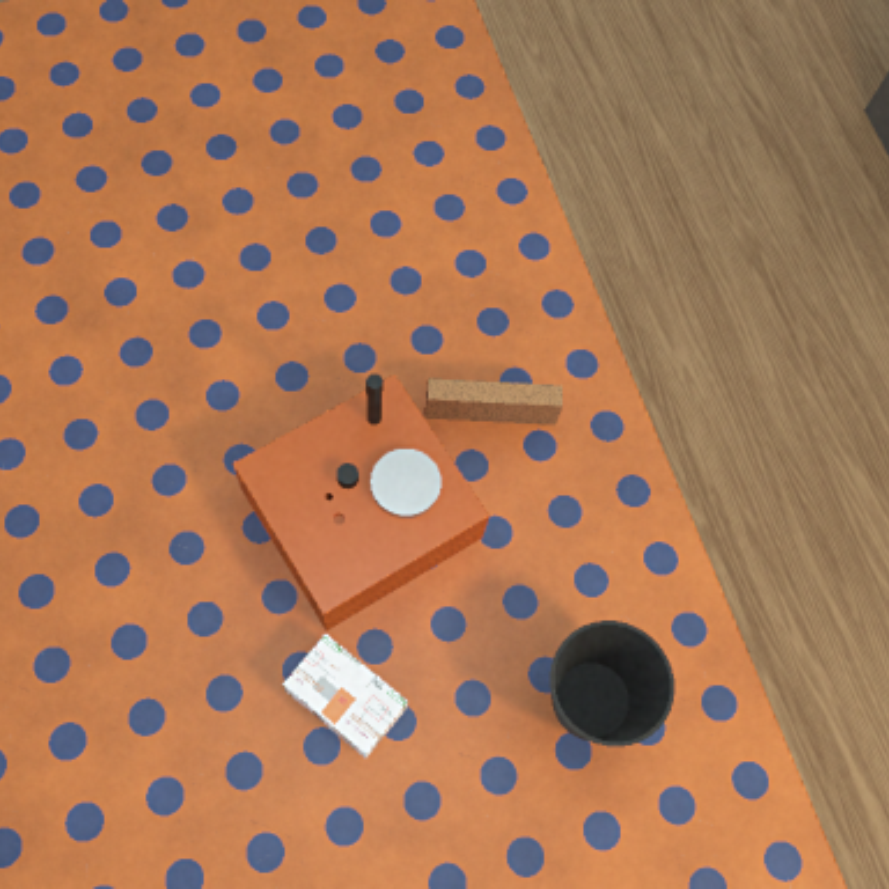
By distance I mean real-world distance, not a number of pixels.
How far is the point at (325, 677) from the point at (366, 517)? 0.115 m
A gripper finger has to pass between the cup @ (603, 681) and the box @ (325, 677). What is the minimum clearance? 0.098 m
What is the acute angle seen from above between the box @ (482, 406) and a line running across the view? 2°
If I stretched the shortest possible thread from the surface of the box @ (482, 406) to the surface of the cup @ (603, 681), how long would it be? 0.176 m
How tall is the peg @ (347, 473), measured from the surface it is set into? 0.011 m
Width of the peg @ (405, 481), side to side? 0.050 m
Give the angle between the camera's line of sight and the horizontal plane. 69°
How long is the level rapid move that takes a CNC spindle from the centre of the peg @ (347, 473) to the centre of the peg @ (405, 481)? 0.042 m
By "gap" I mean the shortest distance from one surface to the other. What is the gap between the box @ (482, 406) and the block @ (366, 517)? 0.014 m
